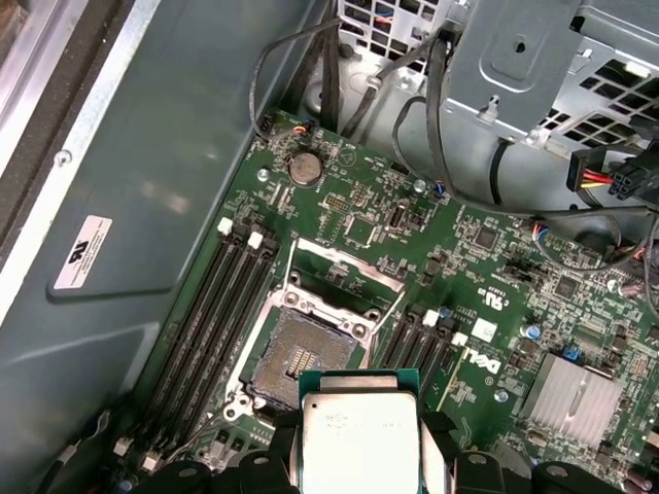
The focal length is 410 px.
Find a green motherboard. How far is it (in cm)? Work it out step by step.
Position in the image: (456, 275)
Endpoints: (194, 263), (634, 464)
Apparent span = sqrt((634 - 194)**2 + (464 - 263)**2) = 484 px
True span ~ 30.1 cm
Distance from the camera = focal length * true span / apparent span = 410 * 30.1 / 484 = 25.5 cm
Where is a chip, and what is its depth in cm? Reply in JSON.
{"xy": [486, 239], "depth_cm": 25.7}
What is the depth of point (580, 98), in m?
0.22
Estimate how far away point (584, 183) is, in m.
0.23
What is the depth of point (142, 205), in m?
0.18
